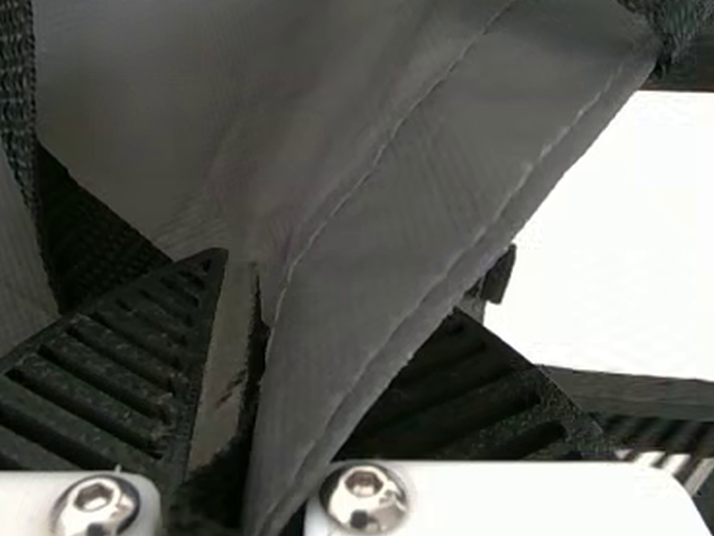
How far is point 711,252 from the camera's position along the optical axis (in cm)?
44.6

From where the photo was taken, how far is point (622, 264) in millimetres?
414

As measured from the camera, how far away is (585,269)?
1.317 ft

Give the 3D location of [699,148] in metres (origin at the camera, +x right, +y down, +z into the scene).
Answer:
(0.206, -0.073, 0.456)

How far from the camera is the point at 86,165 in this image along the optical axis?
161 millimetres

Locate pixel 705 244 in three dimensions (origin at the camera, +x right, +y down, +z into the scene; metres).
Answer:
(0.202, -0.014, 0.445)

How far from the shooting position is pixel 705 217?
449 millimetres

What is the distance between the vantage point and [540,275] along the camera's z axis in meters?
0.388

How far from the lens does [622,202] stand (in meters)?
0.421

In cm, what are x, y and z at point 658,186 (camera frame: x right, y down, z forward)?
(17.2, -4.7, 43.6)

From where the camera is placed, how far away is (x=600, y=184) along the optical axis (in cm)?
41.6

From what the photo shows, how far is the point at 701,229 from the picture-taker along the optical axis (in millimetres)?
445
